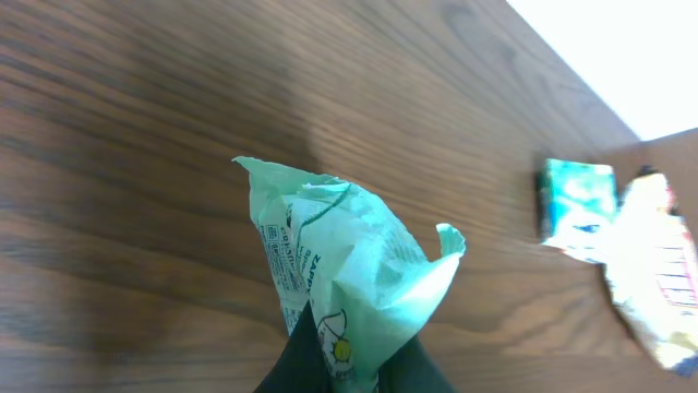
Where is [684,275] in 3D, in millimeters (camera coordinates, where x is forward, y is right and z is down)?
(379, 366, 87)

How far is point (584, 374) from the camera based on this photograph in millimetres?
296

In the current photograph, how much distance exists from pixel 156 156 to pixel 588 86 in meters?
0.569

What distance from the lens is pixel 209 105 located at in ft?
0.517

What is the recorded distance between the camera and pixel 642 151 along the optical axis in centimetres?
59.2

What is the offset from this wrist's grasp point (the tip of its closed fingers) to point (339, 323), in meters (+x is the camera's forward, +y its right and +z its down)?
(-0.025, -0.001, -0.010)

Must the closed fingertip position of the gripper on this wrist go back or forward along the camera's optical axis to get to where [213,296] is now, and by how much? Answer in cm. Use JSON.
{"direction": "forward", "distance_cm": 4.5}

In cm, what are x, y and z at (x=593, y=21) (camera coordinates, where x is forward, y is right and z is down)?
(42.0, 29.7, -20.8)

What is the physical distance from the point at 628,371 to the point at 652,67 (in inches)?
15.73

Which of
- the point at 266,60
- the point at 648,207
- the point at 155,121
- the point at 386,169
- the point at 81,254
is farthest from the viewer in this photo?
the point at 648,207

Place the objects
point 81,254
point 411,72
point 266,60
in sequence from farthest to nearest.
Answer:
point 411,72 → point 266,60 → point 81,254

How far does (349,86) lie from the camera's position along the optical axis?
213 millimetres

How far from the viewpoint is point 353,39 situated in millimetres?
225

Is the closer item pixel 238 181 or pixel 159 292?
pixel 159 292

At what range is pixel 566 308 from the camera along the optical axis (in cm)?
30.6

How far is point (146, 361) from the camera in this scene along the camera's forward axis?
122 mm

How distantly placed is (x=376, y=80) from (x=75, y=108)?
161 millimetres

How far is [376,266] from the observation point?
0.249ft

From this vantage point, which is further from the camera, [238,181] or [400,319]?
[238,181]

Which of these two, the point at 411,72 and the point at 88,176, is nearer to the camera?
the point at 88,176

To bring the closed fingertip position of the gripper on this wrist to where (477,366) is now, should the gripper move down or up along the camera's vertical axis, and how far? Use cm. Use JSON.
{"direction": "down", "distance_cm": 7.3}

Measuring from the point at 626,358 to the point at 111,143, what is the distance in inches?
18.55

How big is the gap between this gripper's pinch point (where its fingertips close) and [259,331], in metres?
0.067

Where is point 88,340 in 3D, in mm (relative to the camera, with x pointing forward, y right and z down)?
(114, -84, 47)

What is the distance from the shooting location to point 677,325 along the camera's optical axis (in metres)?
0.362

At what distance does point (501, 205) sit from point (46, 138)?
0.280 m

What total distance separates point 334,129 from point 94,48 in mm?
112
